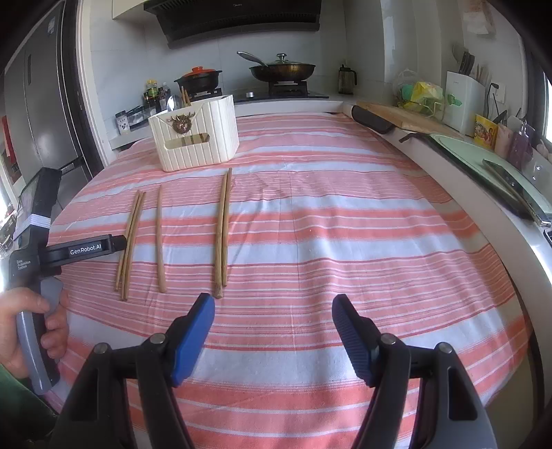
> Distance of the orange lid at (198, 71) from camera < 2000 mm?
yes
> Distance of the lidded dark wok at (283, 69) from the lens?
702 mm.
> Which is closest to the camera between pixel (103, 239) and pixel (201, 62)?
Pixel (103, 239) sits closer.
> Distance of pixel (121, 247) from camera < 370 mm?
yes
